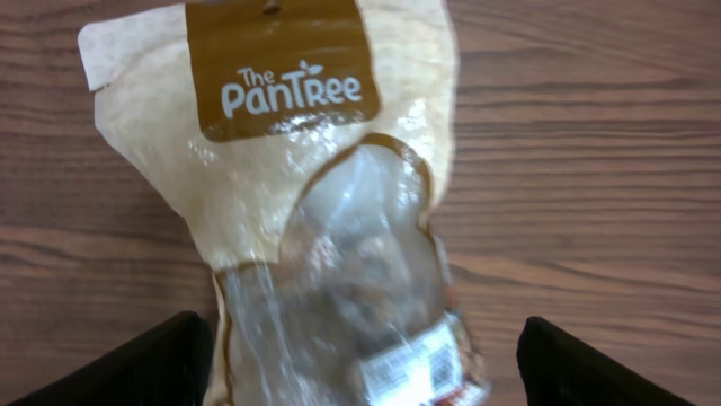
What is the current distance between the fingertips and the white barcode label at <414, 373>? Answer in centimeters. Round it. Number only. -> 8
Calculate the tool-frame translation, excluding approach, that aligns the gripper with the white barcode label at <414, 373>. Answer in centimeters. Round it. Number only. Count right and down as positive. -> 2, 7
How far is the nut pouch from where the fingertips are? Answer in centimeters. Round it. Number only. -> 8
